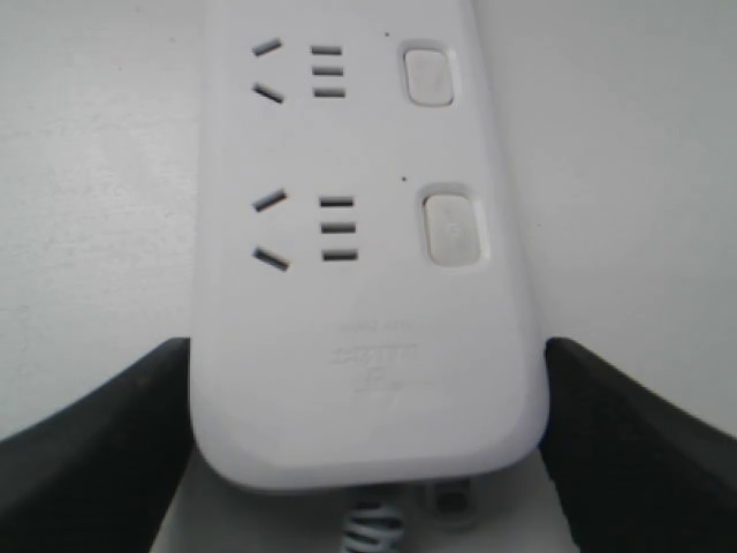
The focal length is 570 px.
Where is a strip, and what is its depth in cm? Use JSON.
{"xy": [358, 288], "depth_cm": 11.9}
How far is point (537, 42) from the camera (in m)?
0.187
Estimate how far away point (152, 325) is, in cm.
13.7
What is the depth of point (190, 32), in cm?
17.0
